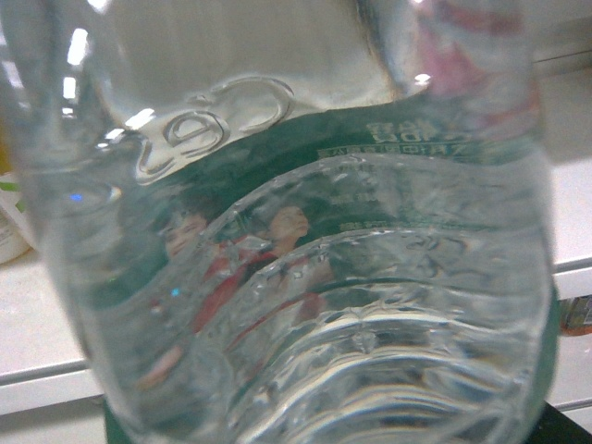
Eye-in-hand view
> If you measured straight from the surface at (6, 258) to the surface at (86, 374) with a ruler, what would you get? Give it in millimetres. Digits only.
195
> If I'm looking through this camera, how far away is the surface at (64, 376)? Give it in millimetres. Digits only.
283
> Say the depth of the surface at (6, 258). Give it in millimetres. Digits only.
384
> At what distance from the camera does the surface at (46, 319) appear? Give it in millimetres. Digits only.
325
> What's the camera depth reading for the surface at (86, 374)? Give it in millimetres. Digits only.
281
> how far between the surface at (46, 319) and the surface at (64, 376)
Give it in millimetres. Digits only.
69
